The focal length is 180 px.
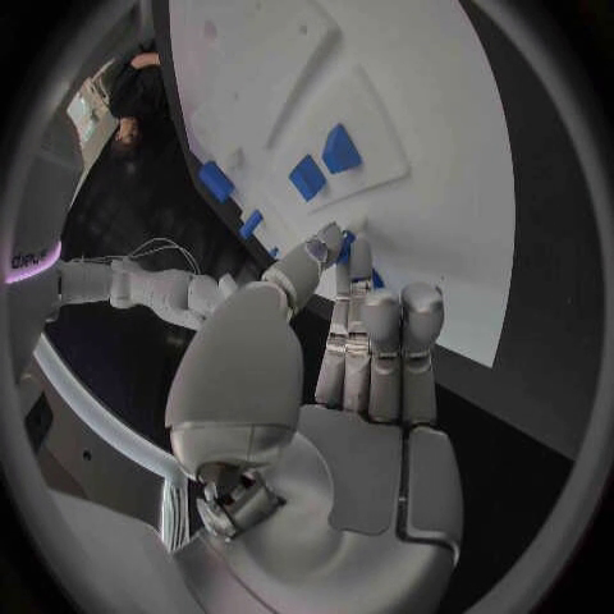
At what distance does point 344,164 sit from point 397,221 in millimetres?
51

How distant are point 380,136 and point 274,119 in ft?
0.247

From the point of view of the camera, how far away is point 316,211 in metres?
0.158

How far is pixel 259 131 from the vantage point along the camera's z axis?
0.111 meters

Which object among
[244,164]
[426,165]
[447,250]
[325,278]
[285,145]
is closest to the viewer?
[426,165]

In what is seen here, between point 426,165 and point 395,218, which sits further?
point 395,218

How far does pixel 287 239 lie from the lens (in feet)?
0.805

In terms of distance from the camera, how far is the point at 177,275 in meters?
0.361

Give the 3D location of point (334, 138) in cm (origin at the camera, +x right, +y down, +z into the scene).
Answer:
(1.3, -6.8, 7.1)

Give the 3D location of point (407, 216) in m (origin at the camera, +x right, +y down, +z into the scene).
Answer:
(0.063, -0.046, 0.094)

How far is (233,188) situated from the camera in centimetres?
25.1

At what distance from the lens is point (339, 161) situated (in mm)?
75

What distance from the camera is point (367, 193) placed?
103 millimetres

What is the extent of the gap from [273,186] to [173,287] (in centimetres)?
34.8

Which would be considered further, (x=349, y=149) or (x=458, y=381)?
(x=458, y=381)

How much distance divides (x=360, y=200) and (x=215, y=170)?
24.6 centimetres

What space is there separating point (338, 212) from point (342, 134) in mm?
67

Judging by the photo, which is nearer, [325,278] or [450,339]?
[450,339]

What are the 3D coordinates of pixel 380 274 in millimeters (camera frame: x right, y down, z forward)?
(70, -26, 160)

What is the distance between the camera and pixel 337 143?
72mm

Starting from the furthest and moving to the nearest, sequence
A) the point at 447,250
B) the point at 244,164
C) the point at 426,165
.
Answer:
the point at 244,164 → the point at 447,250 → the point at 426,165

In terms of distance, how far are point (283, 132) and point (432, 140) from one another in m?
0.104

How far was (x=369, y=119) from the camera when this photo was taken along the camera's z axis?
6.1 centimetres
